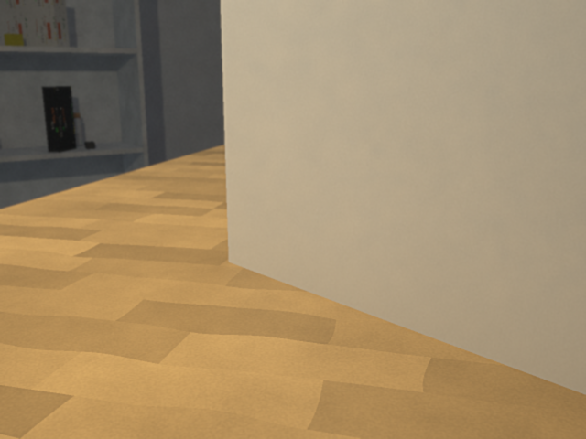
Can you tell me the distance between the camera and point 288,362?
163 mm

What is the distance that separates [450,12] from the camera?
157mm

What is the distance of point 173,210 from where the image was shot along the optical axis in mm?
352

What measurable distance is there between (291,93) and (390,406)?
11.2 centimetres

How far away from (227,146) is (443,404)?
13.8 centimetres

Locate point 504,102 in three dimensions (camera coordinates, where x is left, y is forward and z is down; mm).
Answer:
(-53, 150, -29)

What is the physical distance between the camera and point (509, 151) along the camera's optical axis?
5.92 inches

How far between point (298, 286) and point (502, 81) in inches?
4.18

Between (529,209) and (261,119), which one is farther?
(261,119)

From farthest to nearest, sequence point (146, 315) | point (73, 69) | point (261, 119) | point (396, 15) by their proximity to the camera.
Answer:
point (73, 69) → point (261, 119) → point (146, 315) → point (396, 15)

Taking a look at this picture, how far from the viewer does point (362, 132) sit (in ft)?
0.610

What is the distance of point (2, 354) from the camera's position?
6.65 inches

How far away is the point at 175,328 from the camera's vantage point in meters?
0.186

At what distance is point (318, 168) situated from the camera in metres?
0.203

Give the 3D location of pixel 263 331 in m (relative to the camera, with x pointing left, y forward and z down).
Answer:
(0.009, 0.183, 0.034)

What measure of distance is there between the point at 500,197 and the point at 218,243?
156 mm

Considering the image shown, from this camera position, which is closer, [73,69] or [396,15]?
[396,15]

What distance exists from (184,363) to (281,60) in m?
0.108

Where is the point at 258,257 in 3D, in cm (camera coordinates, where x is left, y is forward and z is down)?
(1.4, 23.7, 1.5)

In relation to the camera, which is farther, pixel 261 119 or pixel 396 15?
pixel 261 119

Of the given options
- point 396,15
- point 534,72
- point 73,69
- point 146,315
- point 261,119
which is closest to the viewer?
point 534,72

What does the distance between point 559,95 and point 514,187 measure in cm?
2.5

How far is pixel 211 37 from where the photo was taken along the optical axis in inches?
98.03
